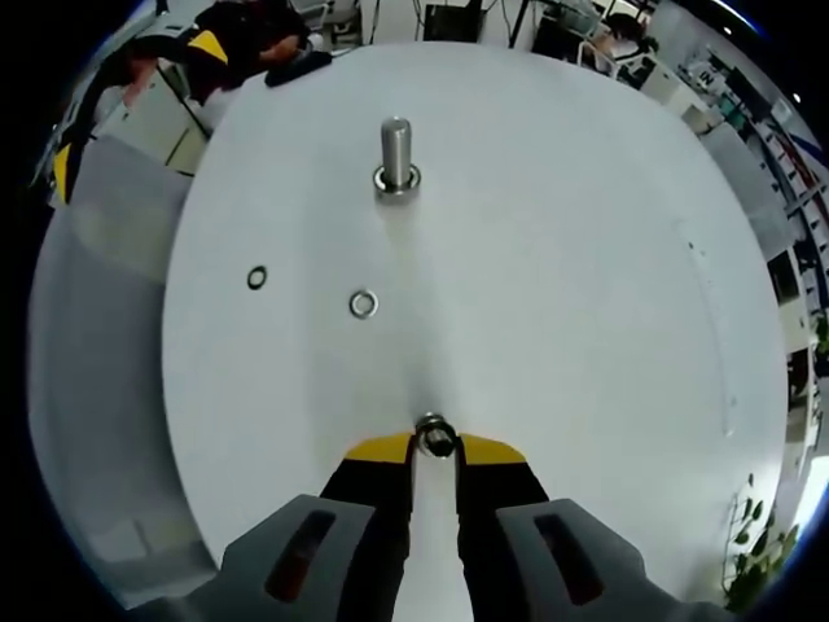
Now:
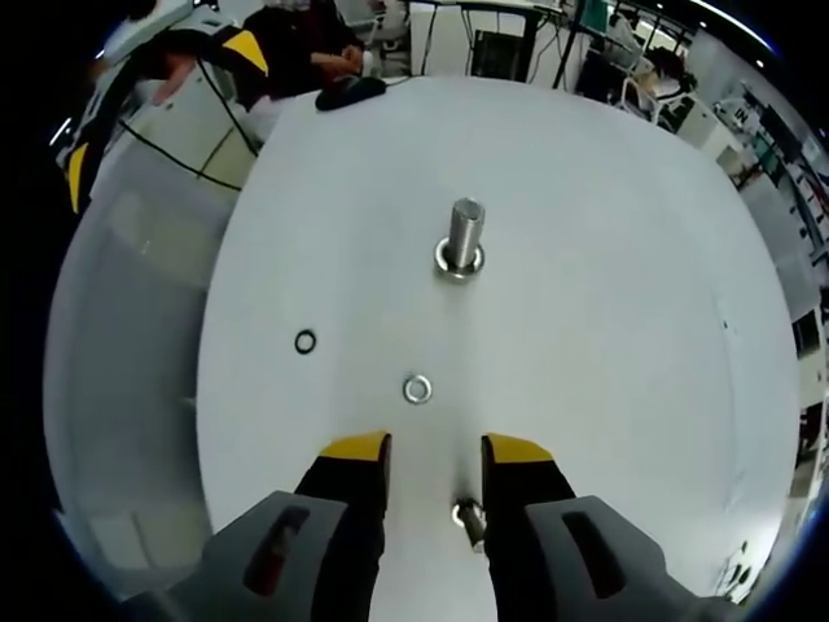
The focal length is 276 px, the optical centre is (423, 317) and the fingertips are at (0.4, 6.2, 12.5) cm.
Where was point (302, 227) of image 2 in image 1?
[253, 184]
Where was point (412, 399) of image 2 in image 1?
[358, 312]
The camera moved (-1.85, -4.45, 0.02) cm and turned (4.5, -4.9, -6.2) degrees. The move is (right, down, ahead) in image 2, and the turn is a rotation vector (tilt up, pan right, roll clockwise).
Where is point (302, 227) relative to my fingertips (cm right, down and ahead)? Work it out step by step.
Same point in image 1: (253, 184)
Lens distortion: too large to triangulate
Depth ≈ 22.2 cm
Right of the camera ≈ -10.9 cm
Down from the camera ≈ -8.1 cm
Offset = (right, down, depth) − fingertips = (-10.9, -8.1, 22.2) − (0.4, 6.2, 12.5) = (-11.3, -14.3, 9.7) cm
Between the fingers? no
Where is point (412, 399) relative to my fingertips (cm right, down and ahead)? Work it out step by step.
Same point in image 1: (358, 312)
Lens distortion: small
With the camera's turn undone = (358, 312) rotated by (-4.5, 4.9, 6.2) degrees = (382, 328)
Shift in y = 328 − 399 = -71 px
Pixels from centre = 328 − 317 = 11 px
Depth = (focal length × move down − pixels from centre × move ahead) ÷ shift = (276 × (-4.45) − 11 × 0.02) ÷ (-71) = (-1228.2 − 0.22) ÷ (-71) = -1228.42 ÷ (-71) = 17.3 cm
Right of the camera ≈ -0.7 cm
Down from the camera ≈ 5.3 cm
Offset = (right, down, depth) − fingertips = (-0.7, 5.3, 17.3) − (0.4, 6.2, 12.5) = (-1.1, -0.9, 4.8) cm
Between the fingers? no
